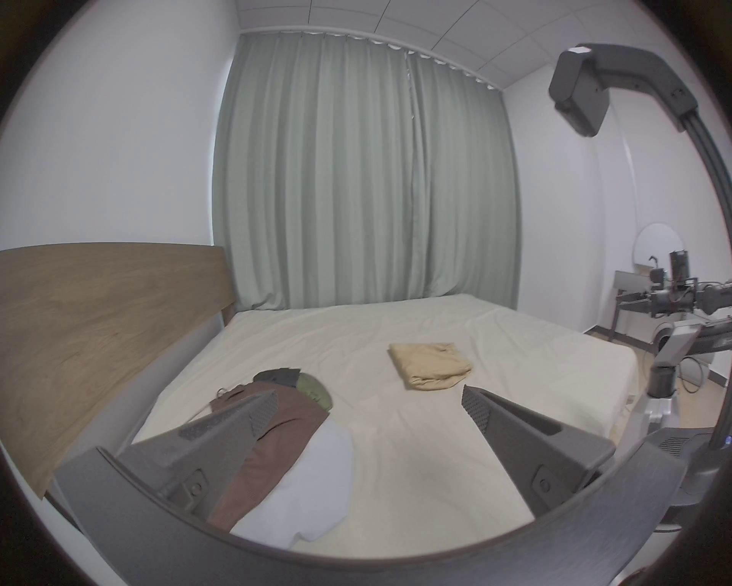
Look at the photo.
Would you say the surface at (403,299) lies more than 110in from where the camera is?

Nope

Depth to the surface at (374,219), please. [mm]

About 1421mm

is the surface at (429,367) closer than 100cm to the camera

Yep

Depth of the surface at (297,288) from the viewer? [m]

About 1.411m

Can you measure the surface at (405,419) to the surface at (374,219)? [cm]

About 130.9cm

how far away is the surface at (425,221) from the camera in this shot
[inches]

About 59.6in

